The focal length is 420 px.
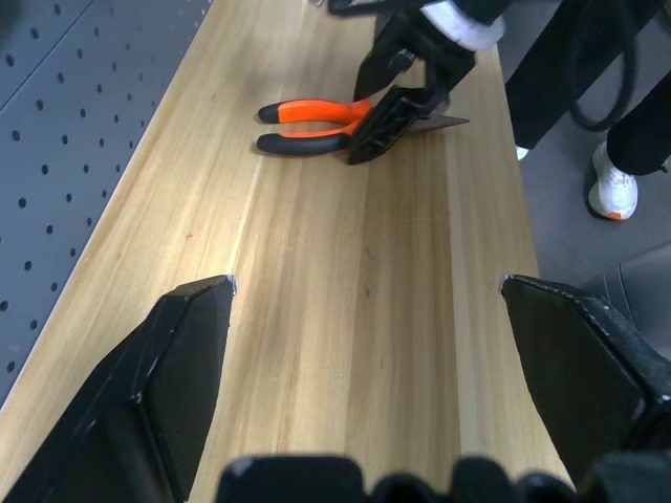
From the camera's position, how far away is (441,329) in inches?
9.48

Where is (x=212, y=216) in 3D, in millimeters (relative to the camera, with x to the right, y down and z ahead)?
(-84, -25, 282)

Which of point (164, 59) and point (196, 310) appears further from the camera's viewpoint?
point (164, 59)

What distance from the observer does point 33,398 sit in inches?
8.63

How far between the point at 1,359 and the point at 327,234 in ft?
0.63

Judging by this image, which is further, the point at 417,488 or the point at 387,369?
the point at 387,369

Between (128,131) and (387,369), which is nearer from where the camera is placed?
(387,369)

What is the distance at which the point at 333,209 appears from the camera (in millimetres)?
287

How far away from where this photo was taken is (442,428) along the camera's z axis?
0.21 metres

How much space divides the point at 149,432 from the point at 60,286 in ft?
0.74

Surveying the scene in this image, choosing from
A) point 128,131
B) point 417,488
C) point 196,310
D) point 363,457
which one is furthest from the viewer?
point 128,131

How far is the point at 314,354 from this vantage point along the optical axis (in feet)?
0.76

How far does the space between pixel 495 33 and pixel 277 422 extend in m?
0.25

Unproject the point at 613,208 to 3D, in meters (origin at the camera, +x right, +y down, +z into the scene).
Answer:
(0.728, -0.119, 1.069)

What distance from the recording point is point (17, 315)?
8.49 inches

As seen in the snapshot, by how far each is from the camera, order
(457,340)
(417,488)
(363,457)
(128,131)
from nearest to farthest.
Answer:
(417,488) → (363,457) → (457,340) → (128,131)

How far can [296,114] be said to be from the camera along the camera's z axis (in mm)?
329

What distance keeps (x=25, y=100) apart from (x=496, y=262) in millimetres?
281

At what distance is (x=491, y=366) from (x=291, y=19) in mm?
380

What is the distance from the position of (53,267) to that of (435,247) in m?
0.23

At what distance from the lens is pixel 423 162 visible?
1.017 feet

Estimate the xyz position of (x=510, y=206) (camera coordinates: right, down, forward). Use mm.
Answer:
(122, -33, 289)

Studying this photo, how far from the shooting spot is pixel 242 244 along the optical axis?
0.889 feet
